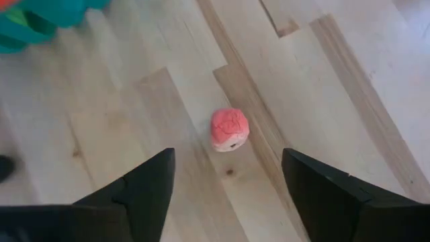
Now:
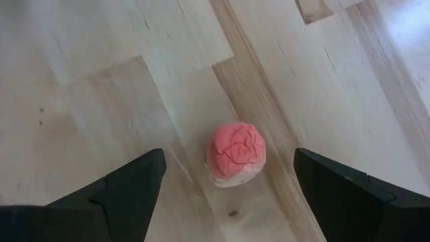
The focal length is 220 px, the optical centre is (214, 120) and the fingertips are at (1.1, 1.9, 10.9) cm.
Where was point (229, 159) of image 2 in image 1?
[221, 131]
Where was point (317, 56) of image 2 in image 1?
[288, 60]
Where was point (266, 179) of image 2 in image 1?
[252, 147]
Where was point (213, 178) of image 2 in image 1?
[214, 146]
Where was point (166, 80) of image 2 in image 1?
[182, 82]
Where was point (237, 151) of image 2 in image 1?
[227, 125]
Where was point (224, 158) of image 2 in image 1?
[218, 130]
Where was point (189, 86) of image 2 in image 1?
[197, 86]
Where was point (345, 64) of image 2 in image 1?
[310, 64]
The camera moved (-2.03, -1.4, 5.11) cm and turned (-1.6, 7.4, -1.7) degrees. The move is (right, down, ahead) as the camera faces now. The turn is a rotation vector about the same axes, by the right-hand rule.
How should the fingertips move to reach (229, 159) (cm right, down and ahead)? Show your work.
In image 1: (221, 131)
Lens distortion: small
Without the rotation = (221, 131) rotated by (1.6, -7.4, 1.7) degrees = (192, 125)
Disparity in x = 192 − 229 = -37 px
Pixels from centre = 192 − 214 = -22 px
Depth = (focal length × move right − pixels from centre × move ahead) / disparity = (220 × (-2.03) − (-22) × 5.11) / (-37) = (-446.6 − (-112.42)) / (-37) = -334.18 / (-37) = 9.0 cm
Right of the camera = (x − centre x) × depth / focal length = (229 − 214) × 9.0 / 220 = 0.6 cm
Down from the camera = (y − centre y) × depth / focal length = (159 − 120) × 9.0 / 220 = 1.6 cm
From the fingertips = (right, down, depth) − fingertips = (0.6, 1.6, 9.0) − (1.1, 1.9, 10.9) = (-0.5, -0.3, -1.9) cm
Is that point where the fingertips would close? yes
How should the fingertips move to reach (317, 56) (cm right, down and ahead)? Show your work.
In image 1: (288, 60)
Lens distortion: small
Without the rotation = (288, 60) rotated by (1.6, -7.4, 1.7) degrees = (260, 57)
Disparity in x = 260 − 317 = -57 px
Pixels from centre = 260 − 214 = 46 px
Depth = (focal length × move right − pixels from centre × move ahead) / disparity = (220 × (-2.03) − 46 × 5.11) / (-57) = (-446.6 − 235.06) / (-57) = -681.66 / (-57) = 12.0 cm
Right of the camera = (x − centre x) × depth / focal length = (317 − 214) × 12.0 / 220 = 5.6 cm
Down from the camera = (y − centre y) × depth / focal length = (56 − 120) × 12.0 / 220 = -3.5 cm
From the fingertips = (right, down, depth) − fingertips = (5.6, -3.5, 12.0) − (1.1, 1.9, 10.9) = (4.5, -5.4, 1.1) cm
Is that point where the fingertips would close? no
